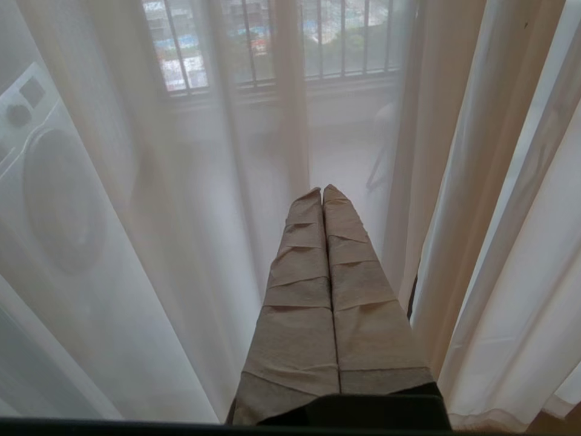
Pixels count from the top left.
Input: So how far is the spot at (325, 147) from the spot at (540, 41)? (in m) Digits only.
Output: 0.225
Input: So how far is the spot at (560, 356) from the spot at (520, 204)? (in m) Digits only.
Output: 0.522
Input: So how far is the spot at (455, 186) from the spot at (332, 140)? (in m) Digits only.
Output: 0.165
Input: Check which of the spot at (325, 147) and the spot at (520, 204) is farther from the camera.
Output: spot at (520, 204)
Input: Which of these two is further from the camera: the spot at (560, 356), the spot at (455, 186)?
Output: spot at (560, 356)
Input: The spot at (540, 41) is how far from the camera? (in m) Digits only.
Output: 0.361
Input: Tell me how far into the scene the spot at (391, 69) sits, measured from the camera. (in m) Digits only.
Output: 0.379
